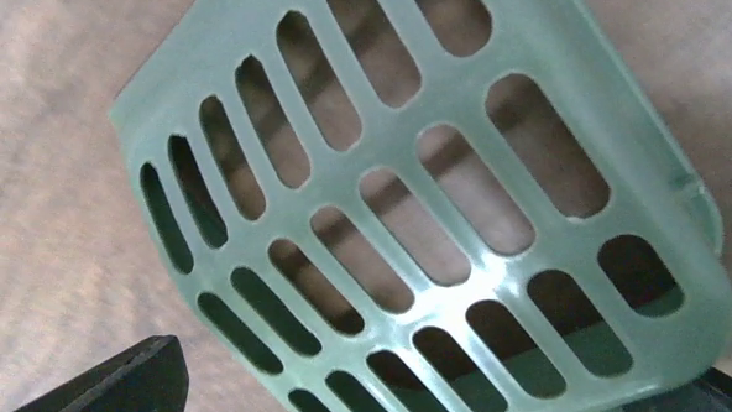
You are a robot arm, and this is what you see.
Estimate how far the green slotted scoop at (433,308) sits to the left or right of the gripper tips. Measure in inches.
0.2 inches to the right.
